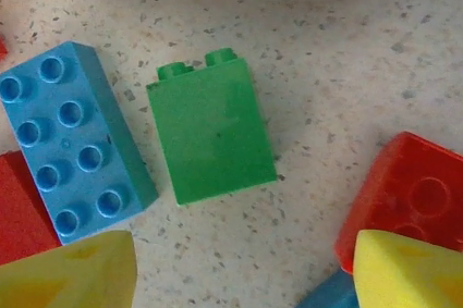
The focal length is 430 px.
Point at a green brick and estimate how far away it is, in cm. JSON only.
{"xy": [212, 127], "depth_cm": 12.8}
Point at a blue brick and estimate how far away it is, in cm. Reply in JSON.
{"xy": [73, 138], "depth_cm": 14.3}
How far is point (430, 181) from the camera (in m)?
0.13
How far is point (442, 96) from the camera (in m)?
0.15
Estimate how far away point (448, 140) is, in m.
0.15
